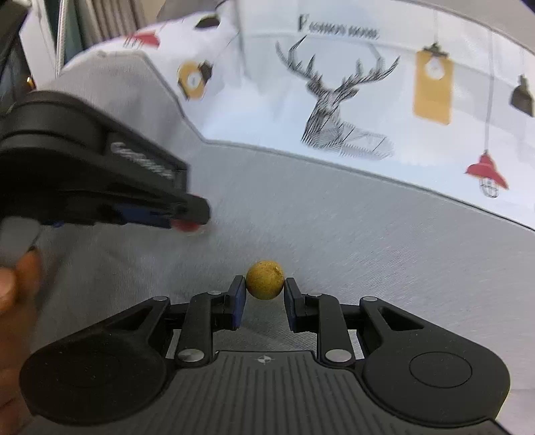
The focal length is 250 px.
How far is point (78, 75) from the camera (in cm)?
19.2
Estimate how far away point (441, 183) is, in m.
0.248
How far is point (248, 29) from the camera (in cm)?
33.1
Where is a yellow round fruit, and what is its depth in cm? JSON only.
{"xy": [264, 280], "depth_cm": 13.5}
